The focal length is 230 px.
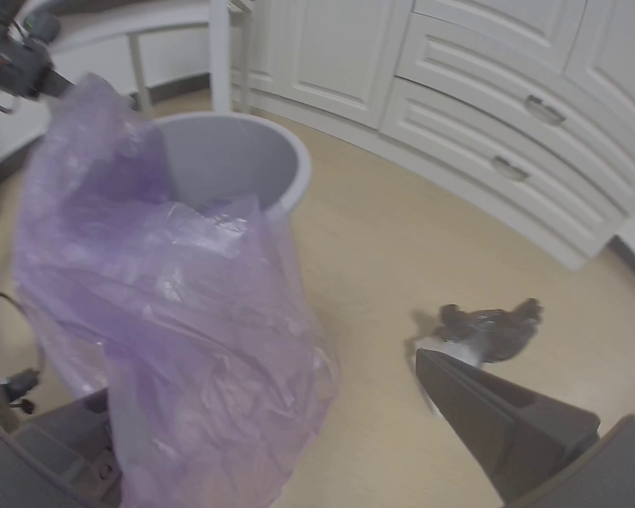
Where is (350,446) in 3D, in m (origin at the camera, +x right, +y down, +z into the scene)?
(0.044, 0.244, 0.249)

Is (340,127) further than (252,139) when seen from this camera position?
Yes

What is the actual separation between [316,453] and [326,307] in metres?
0.209

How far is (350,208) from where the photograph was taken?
0.538 meters

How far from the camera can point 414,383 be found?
310mm

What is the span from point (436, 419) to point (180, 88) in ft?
4.905

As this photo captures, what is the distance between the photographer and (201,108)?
0.823 metres

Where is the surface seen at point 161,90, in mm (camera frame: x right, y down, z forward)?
(-739, -773, 819)

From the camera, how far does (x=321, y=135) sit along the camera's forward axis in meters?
0.783

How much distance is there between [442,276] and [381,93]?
53.9 centimetres

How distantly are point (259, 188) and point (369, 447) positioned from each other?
363mm

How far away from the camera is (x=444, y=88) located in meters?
0.483

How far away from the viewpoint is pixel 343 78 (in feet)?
2.018

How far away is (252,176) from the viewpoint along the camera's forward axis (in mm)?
281

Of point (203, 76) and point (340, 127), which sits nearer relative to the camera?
point (340, 127)

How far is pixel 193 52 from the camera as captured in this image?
32.47 inches

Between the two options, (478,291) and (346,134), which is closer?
(478,291)

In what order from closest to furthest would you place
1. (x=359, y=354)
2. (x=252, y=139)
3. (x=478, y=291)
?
1. (x=252, y=139)
2. (x=359, y=354)
3. (x=478, y=291)

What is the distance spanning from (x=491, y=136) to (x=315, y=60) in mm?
577

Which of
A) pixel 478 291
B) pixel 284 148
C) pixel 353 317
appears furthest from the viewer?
pixel 478 291

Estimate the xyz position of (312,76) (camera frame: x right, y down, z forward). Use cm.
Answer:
(-1.0, -59.3, 65.8)

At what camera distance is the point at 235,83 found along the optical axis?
0.811m

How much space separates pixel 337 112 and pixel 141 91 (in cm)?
64.2
